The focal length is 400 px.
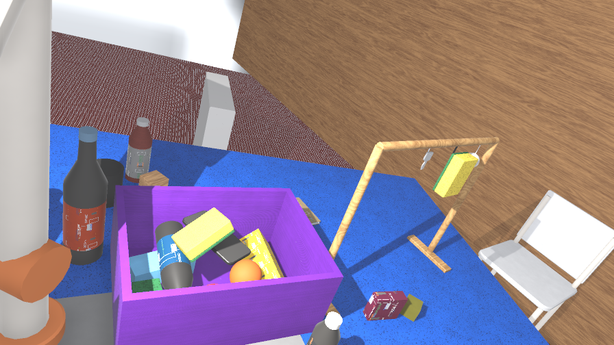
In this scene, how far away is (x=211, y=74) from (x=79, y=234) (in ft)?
4.897

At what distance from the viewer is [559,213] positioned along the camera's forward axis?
7.516 ft

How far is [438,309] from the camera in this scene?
105.3 centimetres

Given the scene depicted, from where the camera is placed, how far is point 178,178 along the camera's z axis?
3.932 feet

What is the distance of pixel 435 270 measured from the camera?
1196 millimetres

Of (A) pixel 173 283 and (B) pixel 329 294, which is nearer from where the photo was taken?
(A) pixel 173 283

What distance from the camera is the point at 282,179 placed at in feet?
4.510

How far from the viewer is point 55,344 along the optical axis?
0.676m

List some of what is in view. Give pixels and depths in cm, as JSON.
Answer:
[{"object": "sponge", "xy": [203, 234], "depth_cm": 78.5}, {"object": "bottle", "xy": [85, 202], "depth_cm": 75.8}, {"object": "box", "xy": [384, 305], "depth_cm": 93.0}]

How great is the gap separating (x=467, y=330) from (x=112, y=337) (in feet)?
2.704

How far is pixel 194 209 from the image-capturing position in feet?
3.008

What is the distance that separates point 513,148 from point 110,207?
7.987 feet

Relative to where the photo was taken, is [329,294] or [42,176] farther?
[329,294]

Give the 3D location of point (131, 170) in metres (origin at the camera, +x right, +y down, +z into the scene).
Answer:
(-0.484, -0.005, 1.099)

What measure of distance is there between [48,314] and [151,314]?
192 millimetres

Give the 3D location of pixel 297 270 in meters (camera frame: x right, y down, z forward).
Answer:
(-0.022, 0.230, 0.933)

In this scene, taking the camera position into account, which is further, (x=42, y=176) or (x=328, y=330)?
(x=328, y=330)

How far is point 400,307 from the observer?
95.5 centimetres
